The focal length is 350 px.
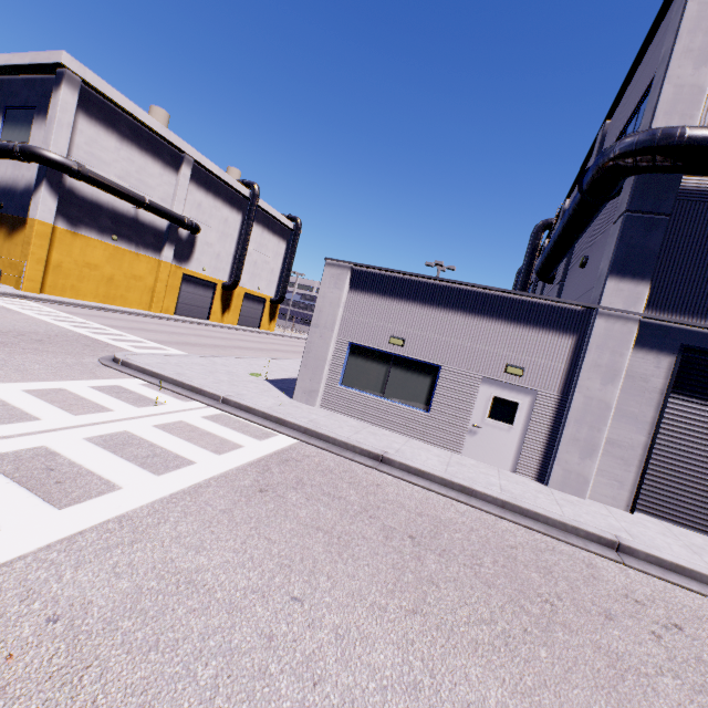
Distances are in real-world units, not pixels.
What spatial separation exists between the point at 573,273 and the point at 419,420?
9924 mm

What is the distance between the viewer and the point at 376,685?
124 inches

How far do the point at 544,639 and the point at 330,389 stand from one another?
8.57 meters

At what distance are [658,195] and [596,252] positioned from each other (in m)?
3.09

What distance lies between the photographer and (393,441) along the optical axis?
10070mm

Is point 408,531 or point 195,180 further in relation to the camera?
point 195,180

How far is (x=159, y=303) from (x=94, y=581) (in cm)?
3528

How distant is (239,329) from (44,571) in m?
40.5

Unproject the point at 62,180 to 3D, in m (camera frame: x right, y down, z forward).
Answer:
(-20.59, -12.23, 25.00)

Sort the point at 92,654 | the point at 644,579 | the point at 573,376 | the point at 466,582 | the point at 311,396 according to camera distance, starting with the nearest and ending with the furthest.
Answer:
the point at 92,654 → the point at 466,582 → the point at 644,579 → the point at 573,376 → the point at 311,396

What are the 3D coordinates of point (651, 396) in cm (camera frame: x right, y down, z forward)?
(749, 107, 893)

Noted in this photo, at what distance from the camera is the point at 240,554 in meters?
4.37

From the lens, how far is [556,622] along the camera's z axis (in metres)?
4.59

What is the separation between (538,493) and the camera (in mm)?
8695

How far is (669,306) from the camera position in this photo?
8859mm

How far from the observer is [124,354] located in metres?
12.5

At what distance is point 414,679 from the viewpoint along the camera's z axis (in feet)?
10.8

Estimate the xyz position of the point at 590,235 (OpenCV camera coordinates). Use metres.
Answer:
(9.13, -4.60, 13.69)

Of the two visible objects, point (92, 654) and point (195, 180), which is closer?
point (92, 654)

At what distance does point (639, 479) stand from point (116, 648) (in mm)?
10970

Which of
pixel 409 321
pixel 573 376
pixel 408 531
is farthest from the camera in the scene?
pixel 409 321

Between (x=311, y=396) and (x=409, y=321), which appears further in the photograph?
(x=311, y=396)

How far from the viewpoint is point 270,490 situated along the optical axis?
612cm
